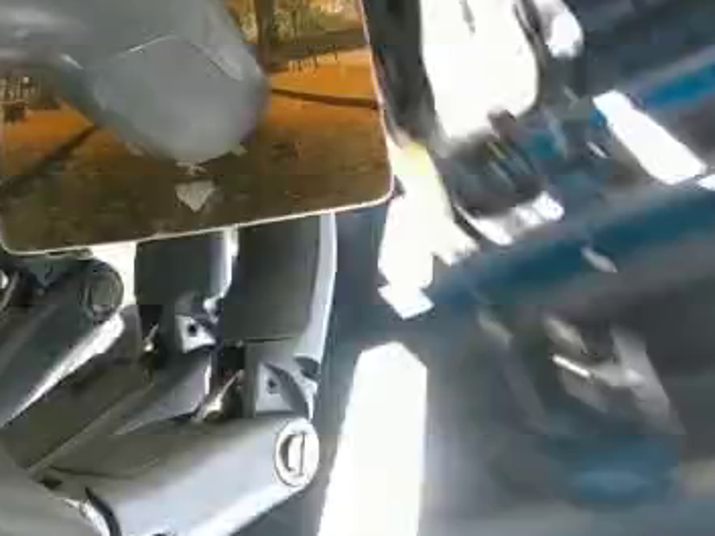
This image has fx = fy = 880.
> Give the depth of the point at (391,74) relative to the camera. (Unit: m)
around 2.32 m
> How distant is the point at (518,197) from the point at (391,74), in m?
around 0.52 m
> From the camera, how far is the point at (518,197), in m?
around 2.53 m
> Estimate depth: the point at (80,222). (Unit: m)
around 0.12 m
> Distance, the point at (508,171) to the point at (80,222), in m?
around 2.47 m
